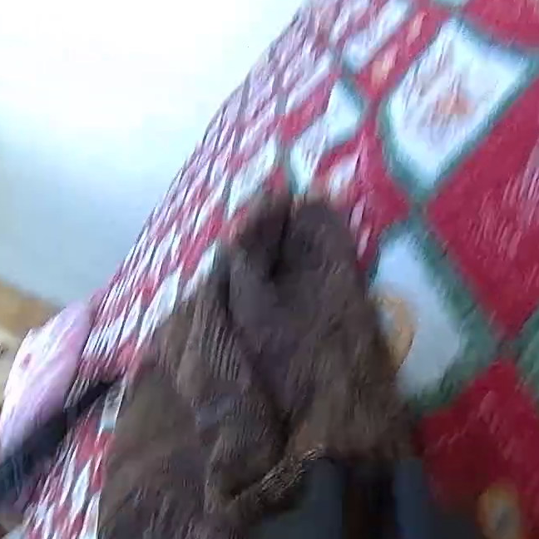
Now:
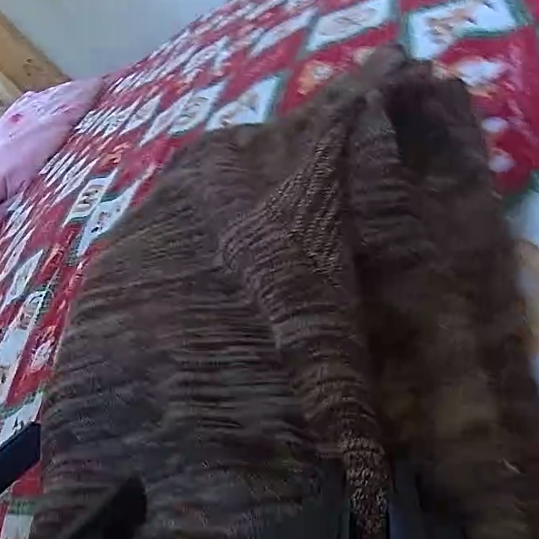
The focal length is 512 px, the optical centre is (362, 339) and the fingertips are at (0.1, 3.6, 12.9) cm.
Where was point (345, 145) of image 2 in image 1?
[226, 281]
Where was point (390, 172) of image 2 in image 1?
[260, 286]
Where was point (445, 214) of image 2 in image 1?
[313, 298]
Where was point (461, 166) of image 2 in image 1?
[324, 255]
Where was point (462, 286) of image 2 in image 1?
[335, 344]
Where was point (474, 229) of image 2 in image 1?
[330, 300]
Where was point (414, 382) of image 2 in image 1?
[309, 424]
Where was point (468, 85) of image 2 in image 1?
[334, 188]
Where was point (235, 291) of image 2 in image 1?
[190, 417]
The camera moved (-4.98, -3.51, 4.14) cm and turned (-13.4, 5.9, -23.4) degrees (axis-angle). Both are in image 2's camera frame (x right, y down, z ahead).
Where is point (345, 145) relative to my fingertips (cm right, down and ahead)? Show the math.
In image 1: (226, 281)
Lens distortion: small
Without the rotation = (226, 281) rotated by (13.4, -5.9, 23.4) degrees = (221, 86)
Disparity in x = 221 - 345 = -124 px
Pixels from centre = 221 - 362 = -141 px
Depth = (focal length * move right - pixels from centre * move ahead) / disparity = (512 * (-4.98) - (-141) * 4.14) / (-124) = (-2549.76 - (-583.74)) / (-124) = -1966.02 / (-124) = 15.9 cm
Right of the camera: about -0.5 cm
Down from the camera: about -6.3 cm
Offset = (right, down, depth) - fingertips = (-0.5, -6.3, 15.9) - (0.1, 3.6, 12.9) = (-0.6, -9.9, 3.0) cm
Is that point where the fingertips would close? no
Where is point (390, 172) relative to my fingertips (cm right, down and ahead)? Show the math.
In image 1: (260, 286)
Lens distortion: small
Without the rotation = (260, 286) rotated by (13.4, -5.9, 23.4) degrees = (255, 108)
Disparity in x = 255 - 390 = -135 px
Pixels from centre = 255 - 362 = -107 px
Depth = (focal length * move right - pixels from centre * move ahead) / disparity = (512 * (-4.98) - (-107) * 4.14) / (-135) = (-2549.76 - (-442.98)) / (-135) = -2106.78 / (-135) = 15.6 cm
Right of the camera: about 0.9 cm
Down from the camera: about -5.3 cm
Offset = (right, down, depth) - fingertips = (0.9, -5.3, 15.6) - (0.1, 3.6, 12.9) = (0.8, -8.9, 2.7) cm
Is that point where the fingertips would close? no
